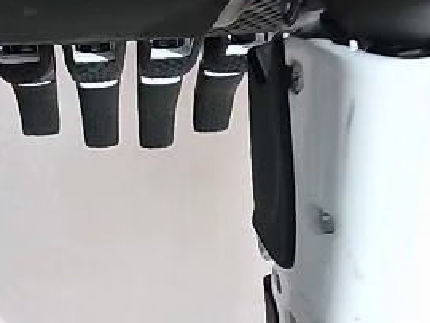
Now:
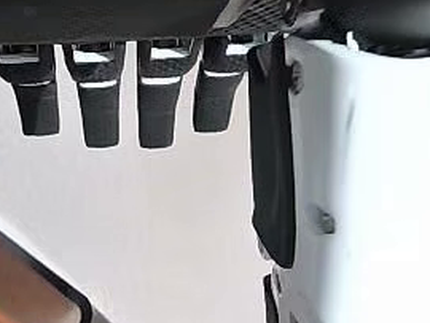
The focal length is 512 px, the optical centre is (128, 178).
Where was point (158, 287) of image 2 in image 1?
[65, 303]
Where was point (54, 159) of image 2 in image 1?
out of view
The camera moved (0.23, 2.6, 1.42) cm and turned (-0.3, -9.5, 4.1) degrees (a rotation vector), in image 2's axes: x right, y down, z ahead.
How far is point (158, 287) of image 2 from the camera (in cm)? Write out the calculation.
Match in image 1: (65, 303)
Lens distortion: small
Corrected for the turn = (65, 303) rotated by (0.3, 9.5, -4.1) degrees = (159, 301)
Shift in y = 301 − 287 = 14 px
Pixels from centre = 301 − 178 = 123 px
Depth = (focal length × move down − pixels from centre × move ahead) ÷ shift = (512 × 2.6 − 123 × 1.42) ÷ 14 = (1331.2 − 174.66) ÷ 14 = 1156.54 ÷ 14 = 82.6 cm
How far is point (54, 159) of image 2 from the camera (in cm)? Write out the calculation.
Match in image 1: out of view, so can't triangulate
Estimated depth ≈ 67.6 cm
